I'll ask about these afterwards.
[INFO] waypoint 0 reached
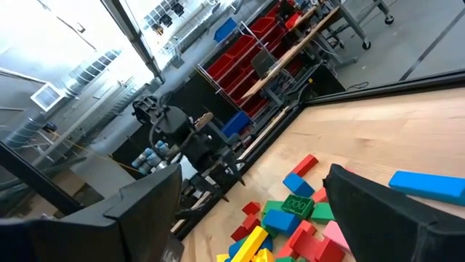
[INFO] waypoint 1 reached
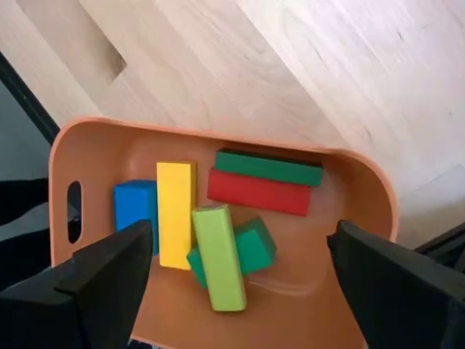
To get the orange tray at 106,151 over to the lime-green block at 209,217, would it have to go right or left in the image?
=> Right
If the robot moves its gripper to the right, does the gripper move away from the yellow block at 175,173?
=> Yes
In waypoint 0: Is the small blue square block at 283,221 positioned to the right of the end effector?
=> Yes
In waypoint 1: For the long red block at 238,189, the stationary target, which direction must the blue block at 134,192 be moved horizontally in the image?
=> Right
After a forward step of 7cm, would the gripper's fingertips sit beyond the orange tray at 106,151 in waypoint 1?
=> No
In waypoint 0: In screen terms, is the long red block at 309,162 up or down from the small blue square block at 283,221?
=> Up
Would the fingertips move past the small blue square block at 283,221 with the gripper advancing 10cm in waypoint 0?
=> No
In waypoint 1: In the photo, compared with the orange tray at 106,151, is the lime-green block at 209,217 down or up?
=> Down
